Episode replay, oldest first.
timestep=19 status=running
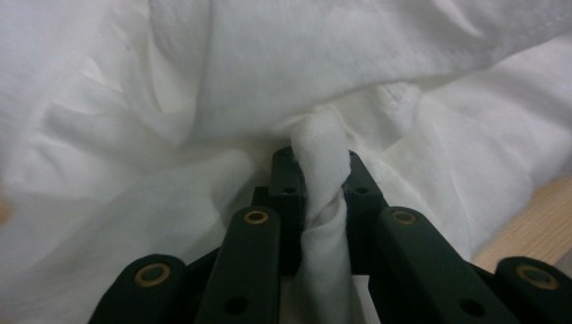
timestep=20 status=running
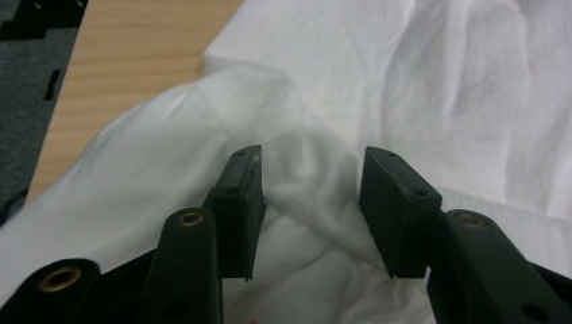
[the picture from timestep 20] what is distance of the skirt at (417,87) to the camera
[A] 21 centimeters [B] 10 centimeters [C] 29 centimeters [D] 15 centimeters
D
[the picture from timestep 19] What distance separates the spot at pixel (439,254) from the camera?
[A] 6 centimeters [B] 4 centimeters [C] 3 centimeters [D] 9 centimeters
A
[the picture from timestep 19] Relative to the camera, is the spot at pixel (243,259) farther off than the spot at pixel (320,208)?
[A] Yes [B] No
B
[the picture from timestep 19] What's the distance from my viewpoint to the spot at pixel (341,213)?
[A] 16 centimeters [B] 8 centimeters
B
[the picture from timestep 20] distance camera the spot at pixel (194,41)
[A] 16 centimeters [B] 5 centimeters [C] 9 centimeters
A
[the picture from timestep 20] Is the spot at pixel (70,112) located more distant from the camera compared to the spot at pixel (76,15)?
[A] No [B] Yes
A
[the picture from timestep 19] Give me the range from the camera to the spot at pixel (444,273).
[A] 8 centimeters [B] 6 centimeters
B
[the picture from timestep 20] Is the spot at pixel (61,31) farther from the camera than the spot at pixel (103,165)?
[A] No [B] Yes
B
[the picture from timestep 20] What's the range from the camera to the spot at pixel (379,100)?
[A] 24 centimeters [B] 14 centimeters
B
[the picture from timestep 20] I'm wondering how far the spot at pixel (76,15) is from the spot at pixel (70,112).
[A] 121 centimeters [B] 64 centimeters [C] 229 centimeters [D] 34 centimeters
A
